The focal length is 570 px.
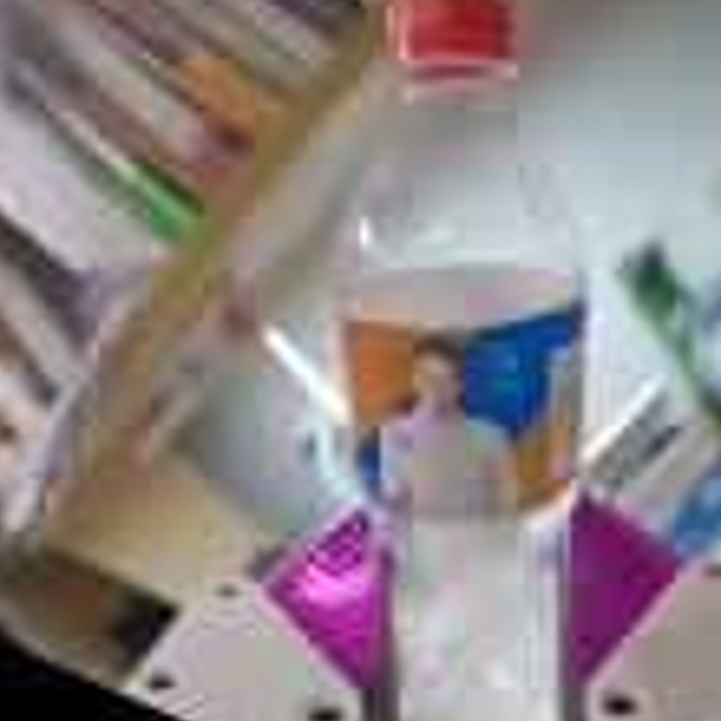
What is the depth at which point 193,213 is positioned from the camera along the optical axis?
1.129 feet

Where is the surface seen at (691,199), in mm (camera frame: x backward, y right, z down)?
(-528, 356, -167)

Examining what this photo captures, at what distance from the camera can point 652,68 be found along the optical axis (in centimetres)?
48.0

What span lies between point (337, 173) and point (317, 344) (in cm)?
39.0

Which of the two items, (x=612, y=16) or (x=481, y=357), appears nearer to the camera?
(x=481, y=357)

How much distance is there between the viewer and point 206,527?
2.426ft

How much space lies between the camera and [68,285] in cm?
73.9

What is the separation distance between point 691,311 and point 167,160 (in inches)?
13.73

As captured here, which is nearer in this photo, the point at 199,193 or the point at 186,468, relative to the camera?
the point at 199,193

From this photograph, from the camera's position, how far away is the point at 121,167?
35.4 centimetres

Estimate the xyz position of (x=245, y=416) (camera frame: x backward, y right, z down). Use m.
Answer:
(-0.848, -0.173, 0.086)

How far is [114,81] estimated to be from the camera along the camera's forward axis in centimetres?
30.1

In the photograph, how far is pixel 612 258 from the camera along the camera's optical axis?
1.926 feet

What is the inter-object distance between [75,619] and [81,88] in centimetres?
86.2

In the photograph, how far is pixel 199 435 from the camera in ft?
2.96

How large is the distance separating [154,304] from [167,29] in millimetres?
162

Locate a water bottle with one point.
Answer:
(462, 357)

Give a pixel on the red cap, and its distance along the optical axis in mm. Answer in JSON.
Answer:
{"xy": [455, 29], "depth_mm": 88}

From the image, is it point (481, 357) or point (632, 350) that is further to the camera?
point (632, 350)
